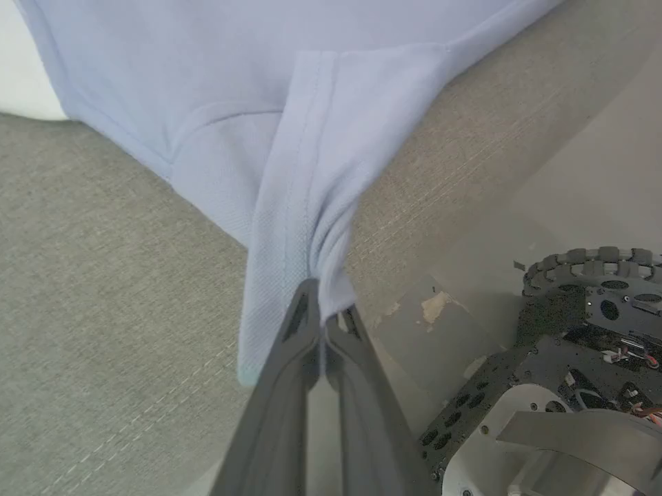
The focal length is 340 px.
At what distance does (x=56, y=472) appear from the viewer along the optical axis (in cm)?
13.6

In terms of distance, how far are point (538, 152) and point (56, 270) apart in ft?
1.058

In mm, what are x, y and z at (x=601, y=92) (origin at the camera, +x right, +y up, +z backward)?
(253, 146, -307)

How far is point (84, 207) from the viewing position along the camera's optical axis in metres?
0.159

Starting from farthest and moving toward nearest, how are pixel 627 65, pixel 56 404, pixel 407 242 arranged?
pixel 627 65 > pixel 407 242 > pixel 56 404

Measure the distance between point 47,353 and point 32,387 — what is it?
1.5 centimetres

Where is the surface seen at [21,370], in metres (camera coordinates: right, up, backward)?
(-0.132, -0.052, -0.137)

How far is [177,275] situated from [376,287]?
0.360ft

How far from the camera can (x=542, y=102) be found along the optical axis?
0.278 metres

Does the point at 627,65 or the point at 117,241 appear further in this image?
the point at 627,65

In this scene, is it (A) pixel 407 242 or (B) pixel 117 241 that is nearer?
(B) pixel 117 241

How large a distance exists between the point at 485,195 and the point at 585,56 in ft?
0.673

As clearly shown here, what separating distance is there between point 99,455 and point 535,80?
1.266ft

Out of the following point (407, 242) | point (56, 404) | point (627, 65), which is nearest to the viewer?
point (56, 404)

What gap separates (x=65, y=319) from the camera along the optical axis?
0.478 ft

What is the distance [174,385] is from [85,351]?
4.1cm

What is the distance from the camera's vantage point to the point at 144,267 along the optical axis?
0.525 ft

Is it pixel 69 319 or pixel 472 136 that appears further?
pixel 472 136

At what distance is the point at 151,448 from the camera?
14.8cm

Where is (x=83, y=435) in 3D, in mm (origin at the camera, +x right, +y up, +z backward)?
(-109, -82, -141)

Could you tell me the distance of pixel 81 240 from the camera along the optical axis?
155 millimetres

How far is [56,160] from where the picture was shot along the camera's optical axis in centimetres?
16.1

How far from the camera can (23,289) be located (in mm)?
143
